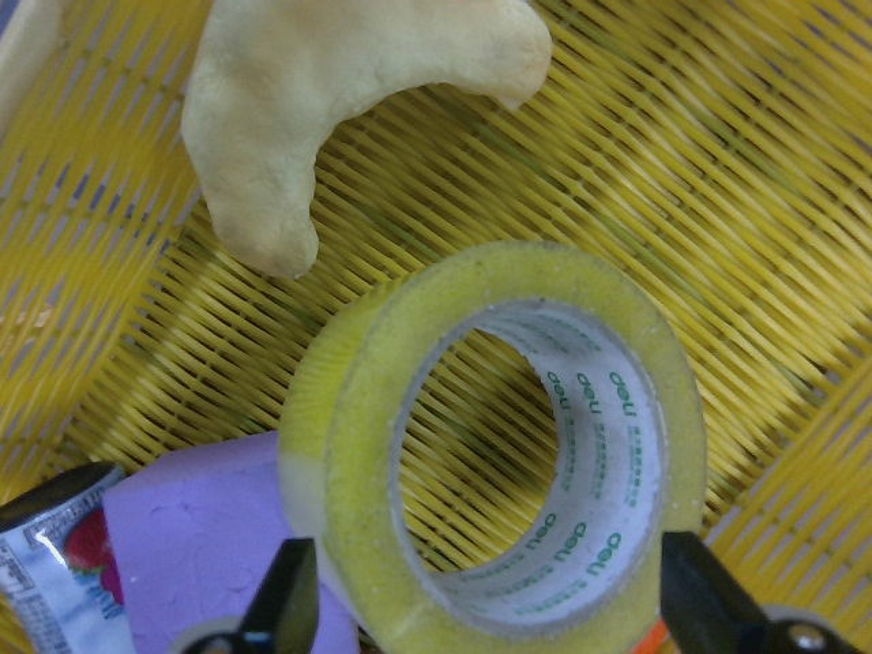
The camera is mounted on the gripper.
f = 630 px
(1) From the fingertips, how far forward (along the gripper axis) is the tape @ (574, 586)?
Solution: approximately 1.2cm
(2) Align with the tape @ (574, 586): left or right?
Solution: right
